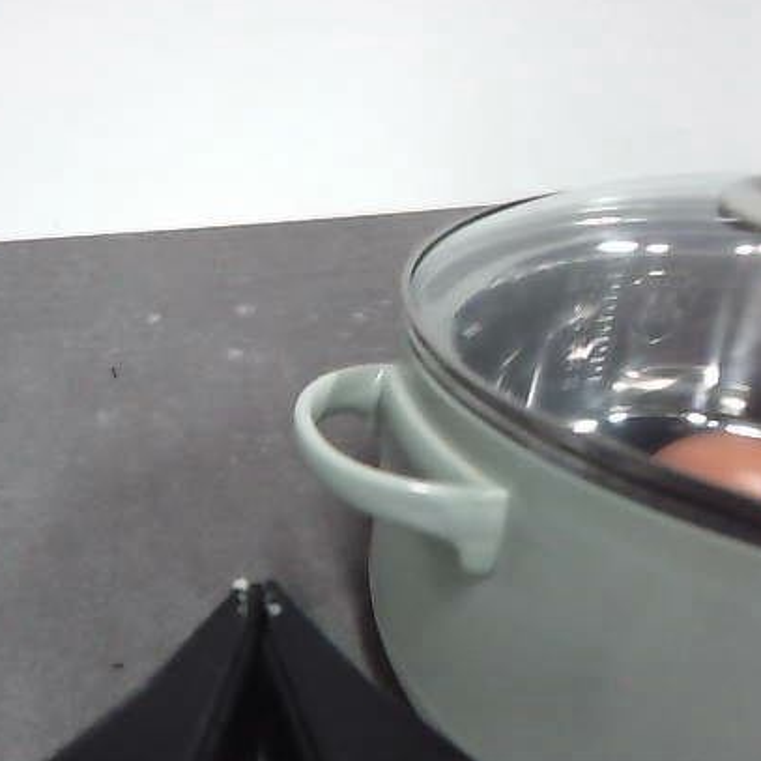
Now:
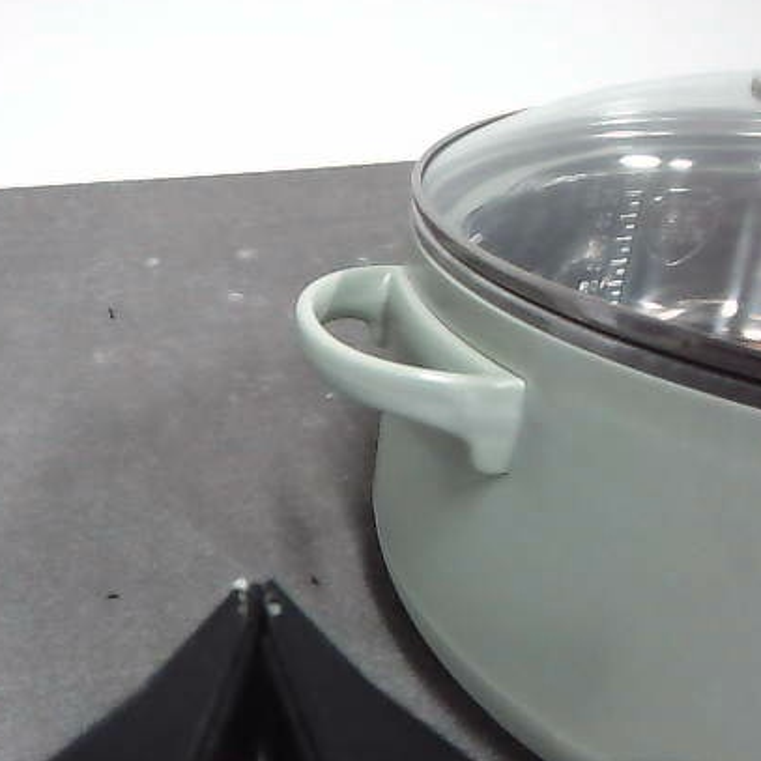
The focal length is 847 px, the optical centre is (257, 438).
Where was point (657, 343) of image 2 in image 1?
[625, 467]
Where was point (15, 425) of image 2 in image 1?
[22, 488]
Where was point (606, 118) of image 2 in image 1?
[588, 207]
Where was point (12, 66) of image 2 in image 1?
[18, 125]
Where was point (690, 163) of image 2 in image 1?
[667, 247]
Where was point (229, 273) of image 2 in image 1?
[229, 331]
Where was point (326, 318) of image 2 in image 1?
[322, 417]
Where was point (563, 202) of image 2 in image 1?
[547, 288]
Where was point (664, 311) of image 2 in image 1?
[647, 381]
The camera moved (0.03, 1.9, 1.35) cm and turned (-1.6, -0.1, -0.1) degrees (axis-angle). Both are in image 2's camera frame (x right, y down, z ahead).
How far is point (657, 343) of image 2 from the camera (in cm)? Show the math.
Same point in image 1: (625, 467)
Lens distortion: small
Corrected for the turn = (625, 467) rotated by (1.6, 0.1, 0.1) degrees = (627, 444)
Parallax in y = 444 − 343 = 101 px
Pixels from centre = 444 − 438 = 6 px
Depth = (focal length × move down − pixels from centre × move ahead) / parallax = (847 × 1.9 − 6 × 1.35) / 101 = (1609.3 − 8.1) / 101 = 1601.2 / 101 = 15.9 cm
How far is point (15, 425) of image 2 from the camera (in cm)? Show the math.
Same point in image 1: (22, 488)
Lens distortion: small
Corrected for the turn = (22, 488) rotated by (1.6, 0.1, 0.1) degrees = (24, 464)
Parallax in y = 464 − 425 = 39 px
Pixels from centre = 464 − 438 = 26 px
Depth = (focal length × move down − pixels from centre × move ahead) / parallax = (847 × 1.9 − 26 × 1.35) / 39 = (1609.3 − 35.1) / 39 = 1574.2 / 39 = 40.4 cm
